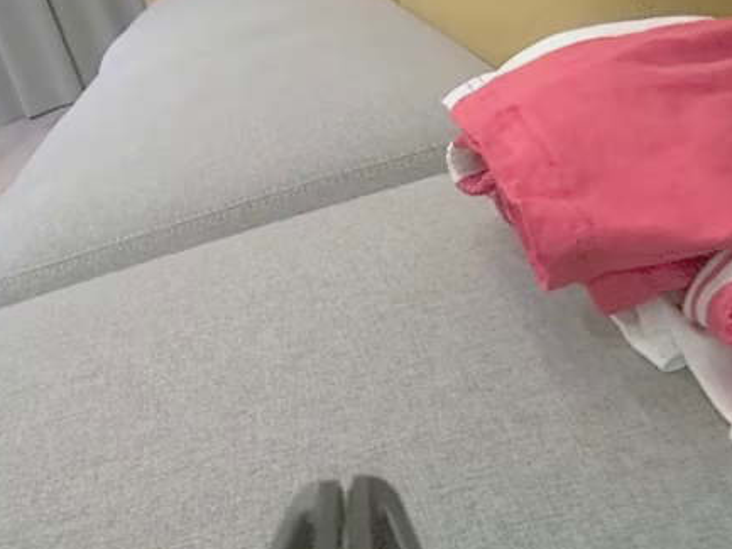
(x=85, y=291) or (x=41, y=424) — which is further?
(x=85, y=291)

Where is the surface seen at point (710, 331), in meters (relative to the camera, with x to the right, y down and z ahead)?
(0.101, 0.017, 0.250)

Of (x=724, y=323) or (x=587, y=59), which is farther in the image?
(x=587, y=59)

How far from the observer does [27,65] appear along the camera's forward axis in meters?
3.791

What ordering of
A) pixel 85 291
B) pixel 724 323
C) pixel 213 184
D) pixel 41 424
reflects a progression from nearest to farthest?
pixel 724 323 < pixel 41 424 < pixel 85 291 < pixel 213 184

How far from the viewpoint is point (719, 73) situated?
306 mm

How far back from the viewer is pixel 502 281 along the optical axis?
0.343 meters

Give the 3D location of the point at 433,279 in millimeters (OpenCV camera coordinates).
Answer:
(29, 3, 360)

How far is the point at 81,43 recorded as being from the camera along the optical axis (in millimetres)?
3789

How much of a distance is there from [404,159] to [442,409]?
0.465 meters

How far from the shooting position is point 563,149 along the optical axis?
27.6 centimetres

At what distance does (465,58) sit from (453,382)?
0.686 m

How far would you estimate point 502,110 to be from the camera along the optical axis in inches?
11.99

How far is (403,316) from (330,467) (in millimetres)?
90

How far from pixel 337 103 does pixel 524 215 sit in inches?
22.83

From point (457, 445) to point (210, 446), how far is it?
3.43 inches

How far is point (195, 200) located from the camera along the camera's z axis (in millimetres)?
721

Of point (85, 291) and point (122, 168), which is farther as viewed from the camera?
point (122, 168)

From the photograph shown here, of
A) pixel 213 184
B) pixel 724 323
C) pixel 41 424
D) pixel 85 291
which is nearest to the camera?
pixel 724 323

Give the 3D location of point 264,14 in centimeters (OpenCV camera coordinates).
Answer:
(-16.8, -41.9, 146.8)

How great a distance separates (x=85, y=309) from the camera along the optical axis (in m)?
0.434

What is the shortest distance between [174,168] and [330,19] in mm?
564

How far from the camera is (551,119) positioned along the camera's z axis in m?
0.290
